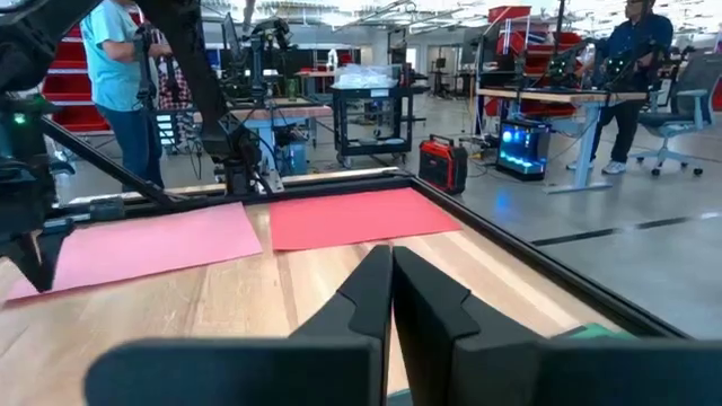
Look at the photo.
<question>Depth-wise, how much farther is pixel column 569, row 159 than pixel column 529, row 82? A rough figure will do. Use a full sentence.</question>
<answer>Taking pixel column 529, row 82 as the reference, pixel column 569, row 159 is farther away by 65cm.</answer>
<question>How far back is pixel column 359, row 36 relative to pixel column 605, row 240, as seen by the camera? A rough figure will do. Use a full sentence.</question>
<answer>The distance from the camera to pixel column 359, row 36 minus the distance to pixel column 605, row 240 comes out to 205cm.</answer>
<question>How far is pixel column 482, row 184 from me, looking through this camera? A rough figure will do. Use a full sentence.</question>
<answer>The distance from the camera to pixel column 482, row 184 is 354cm.</answer>
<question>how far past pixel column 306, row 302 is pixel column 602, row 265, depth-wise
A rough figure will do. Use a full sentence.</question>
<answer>Behind pixel column 306, row 302, at a greater camera distance, sits pixel column 602, row 265, by 167cm.</answer>
